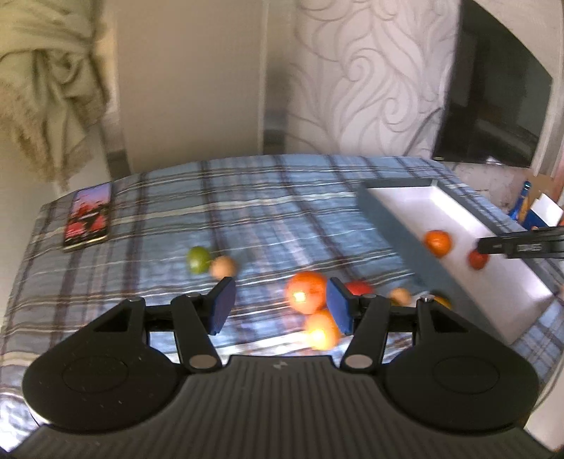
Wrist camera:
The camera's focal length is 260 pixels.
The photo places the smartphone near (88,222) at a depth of 0.30m.
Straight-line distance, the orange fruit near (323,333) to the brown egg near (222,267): 0.11m.
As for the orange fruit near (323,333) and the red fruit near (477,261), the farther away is the red fruit.
